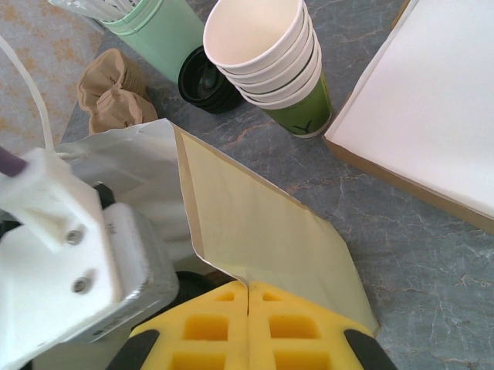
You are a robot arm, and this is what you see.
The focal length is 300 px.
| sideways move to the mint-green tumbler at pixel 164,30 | 11.5 centimetres left |
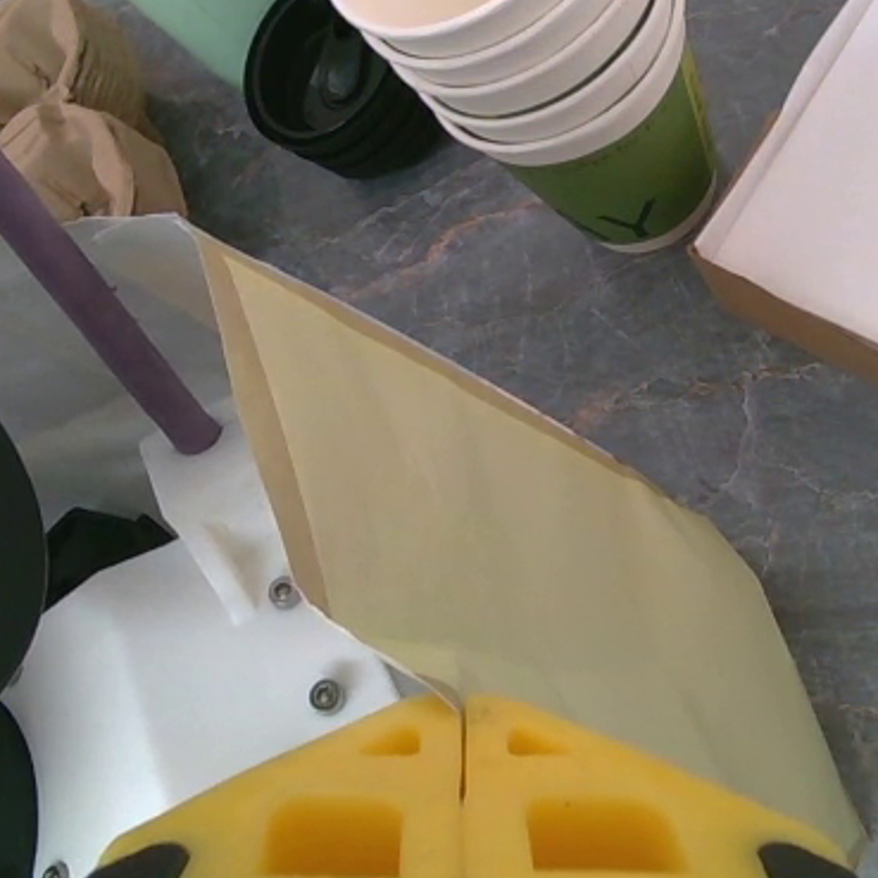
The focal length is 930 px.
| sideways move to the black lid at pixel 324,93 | 6.8 centimetres left |
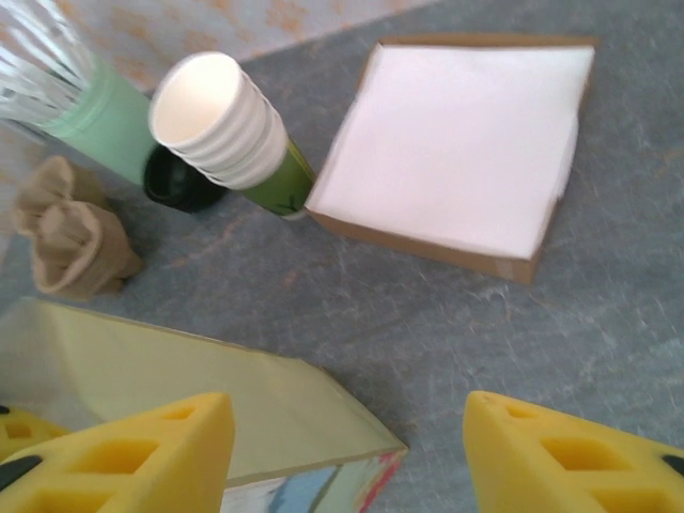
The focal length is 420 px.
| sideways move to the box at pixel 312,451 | 1.8 centimetres left |
